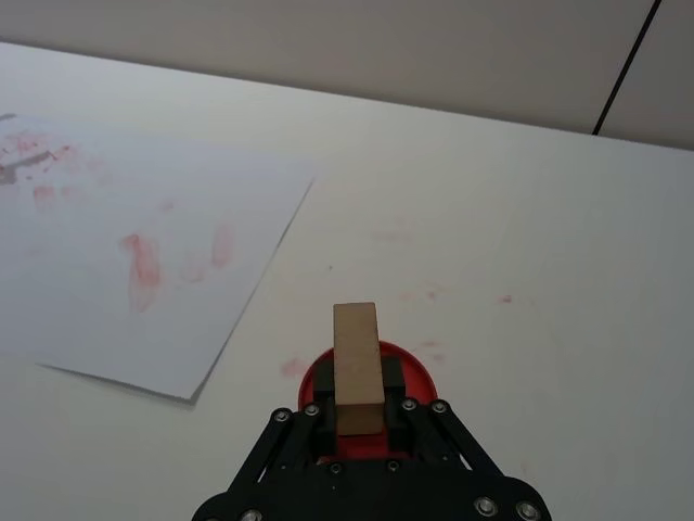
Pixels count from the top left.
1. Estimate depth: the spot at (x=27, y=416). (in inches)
8.0
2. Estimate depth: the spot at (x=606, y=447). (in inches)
7.9
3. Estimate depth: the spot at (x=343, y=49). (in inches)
15.5
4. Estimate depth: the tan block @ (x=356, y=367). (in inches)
6.3
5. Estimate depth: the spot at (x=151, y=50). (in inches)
17.3
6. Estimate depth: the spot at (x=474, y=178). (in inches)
13.2
